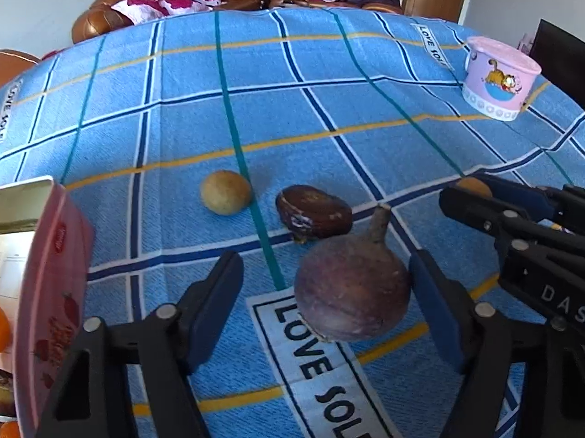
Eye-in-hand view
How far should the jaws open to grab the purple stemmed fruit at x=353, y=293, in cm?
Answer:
Around 4.3 cm across.
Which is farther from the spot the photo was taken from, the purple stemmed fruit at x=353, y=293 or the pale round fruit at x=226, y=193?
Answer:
It would be the pale round fruit.
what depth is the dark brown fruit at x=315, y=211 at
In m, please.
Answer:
Roughly 0.136 m.
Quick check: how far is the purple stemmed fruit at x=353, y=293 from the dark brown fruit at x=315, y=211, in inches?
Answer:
About 2.1 in.
